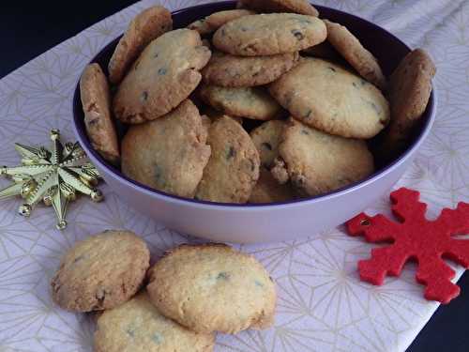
### The cookie located at <213, 289>: how long in inches?
2.5 in.

